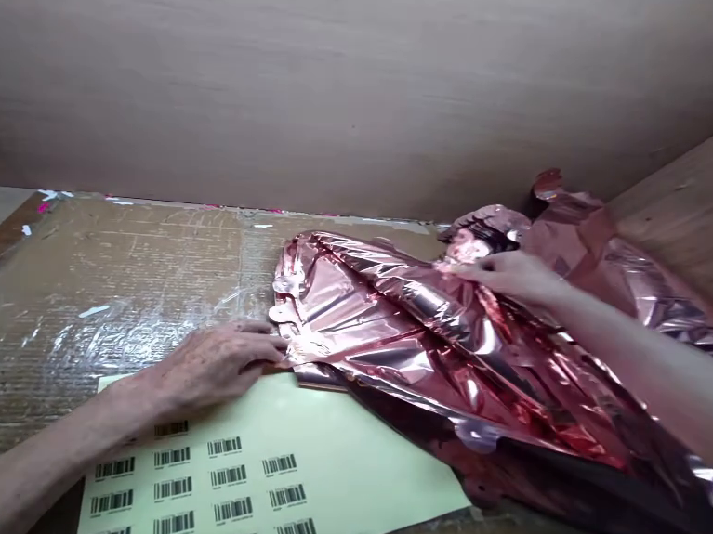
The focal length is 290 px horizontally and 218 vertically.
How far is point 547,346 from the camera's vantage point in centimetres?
38.9

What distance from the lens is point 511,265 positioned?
0.41 metres

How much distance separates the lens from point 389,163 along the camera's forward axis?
562 millimetres

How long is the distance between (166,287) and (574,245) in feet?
2.08

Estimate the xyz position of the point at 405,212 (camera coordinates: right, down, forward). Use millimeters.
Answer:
(85, -144, 652)

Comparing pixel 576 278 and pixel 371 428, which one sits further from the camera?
pixel 576 278

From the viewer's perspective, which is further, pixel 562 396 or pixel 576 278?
pixel 576 278

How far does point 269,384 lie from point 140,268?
9.95 inches

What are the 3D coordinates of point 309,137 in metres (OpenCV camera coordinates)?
(-0.079, -0.272, 0.483)

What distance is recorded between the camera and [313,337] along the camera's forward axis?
12.99 inches

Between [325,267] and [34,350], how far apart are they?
0.35 metres

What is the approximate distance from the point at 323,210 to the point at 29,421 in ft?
1.90

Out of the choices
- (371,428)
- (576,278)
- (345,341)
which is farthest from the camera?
(576,278)

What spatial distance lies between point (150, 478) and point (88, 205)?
47.6 cm

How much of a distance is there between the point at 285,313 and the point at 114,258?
25.0 centimetres

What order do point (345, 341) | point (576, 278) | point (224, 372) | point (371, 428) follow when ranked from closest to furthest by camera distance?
point (224, 372) → point (371, 428) → point (345, 341) → point (576, 278)

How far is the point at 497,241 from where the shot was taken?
1.900ft

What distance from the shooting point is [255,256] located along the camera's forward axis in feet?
1.37

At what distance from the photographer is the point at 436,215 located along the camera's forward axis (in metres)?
0.67

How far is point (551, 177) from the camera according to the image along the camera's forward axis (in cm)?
63.2

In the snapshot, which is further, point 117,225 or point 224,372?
point 117,225

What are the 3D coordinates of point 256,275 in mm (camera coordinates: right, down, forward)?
(-140, 14, 391)

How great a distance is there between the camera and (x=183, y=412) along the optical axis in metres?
0.18
